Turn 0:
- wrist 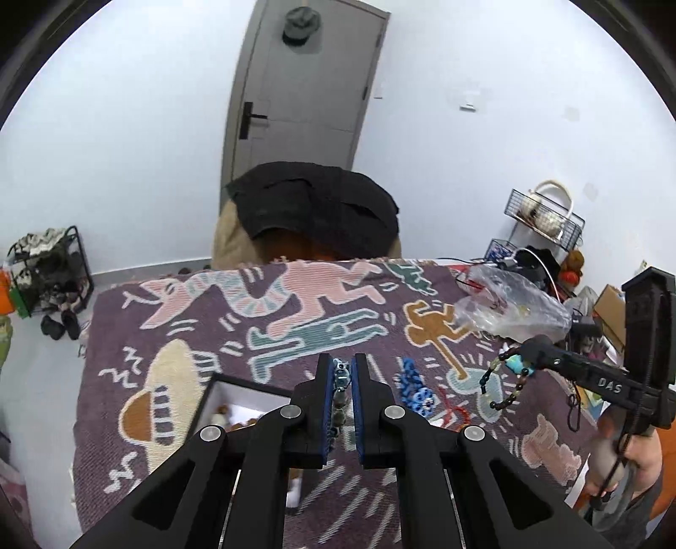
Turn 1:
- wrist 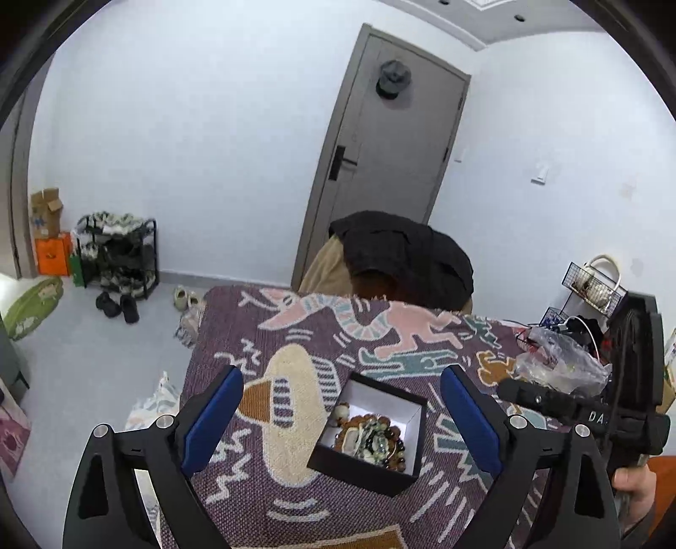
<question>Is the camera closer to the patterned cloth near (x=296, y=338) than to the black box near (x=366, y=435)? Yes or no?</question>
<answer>no</answer>
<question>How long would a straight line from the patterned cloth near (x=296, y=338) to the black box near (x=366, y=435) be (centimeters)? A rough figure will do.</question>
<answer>about 21 centimeters</answer>
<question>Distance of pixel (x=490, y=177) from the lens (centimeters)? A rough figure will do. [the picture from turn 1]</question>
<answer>about 122 centimeters</answer>
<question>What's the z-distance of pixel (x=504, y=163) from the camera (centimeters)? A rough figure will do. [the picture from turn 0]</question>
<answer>about 78 centimeters</answer>
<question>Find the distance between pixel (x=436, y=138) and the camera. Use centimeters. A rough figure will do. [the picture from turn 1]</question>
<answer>about 151 centimeters</answer>
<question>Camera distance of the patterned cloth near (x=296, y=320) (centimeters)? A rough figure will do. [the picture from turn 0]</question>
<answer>about 40 centimeters</answer>
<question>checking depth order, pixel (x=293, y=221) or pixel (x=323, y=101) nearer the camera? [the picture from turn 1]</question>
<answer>pixel (x=323, y=101)</answer>
